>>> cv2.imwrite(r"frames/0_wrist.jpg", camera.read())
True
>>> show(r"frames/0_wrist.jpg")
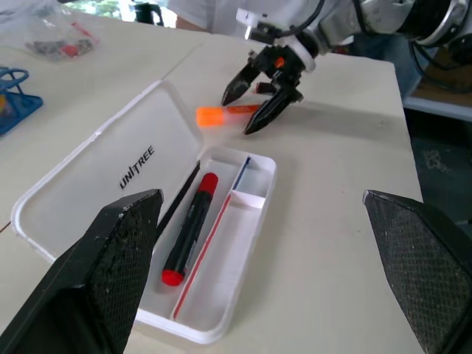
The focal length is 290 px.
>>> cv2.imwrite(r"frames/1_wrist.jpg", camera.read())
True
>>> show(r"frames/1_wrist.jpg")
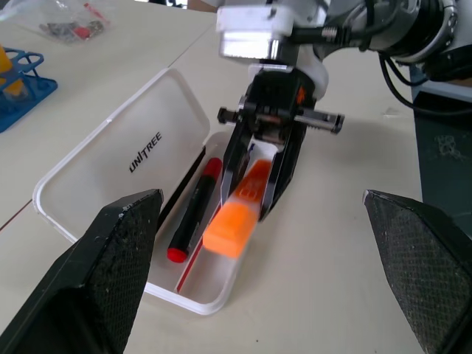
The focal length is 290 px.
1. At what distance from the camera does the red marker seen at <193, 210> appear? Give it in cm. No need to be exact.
28 cm
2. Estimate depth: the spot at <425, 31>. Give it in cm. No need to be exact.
25 cm
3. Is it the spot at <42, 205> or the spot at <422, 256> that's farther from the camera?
the spot at <42, 205>
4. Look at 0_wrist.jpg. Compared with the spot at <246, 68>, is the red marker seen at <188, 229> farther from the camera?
no
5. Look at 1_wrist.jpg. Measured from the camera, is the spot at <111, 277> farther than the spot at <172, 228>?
no
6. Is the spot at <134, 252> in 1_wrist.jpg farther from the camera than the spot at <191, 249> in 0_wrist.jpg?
no
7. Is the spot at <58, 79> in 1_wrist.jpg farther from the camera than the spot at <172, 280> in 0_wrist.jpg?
yes
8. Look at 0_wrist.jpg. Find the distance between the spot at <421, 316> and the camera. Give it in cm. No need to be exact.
7 cm
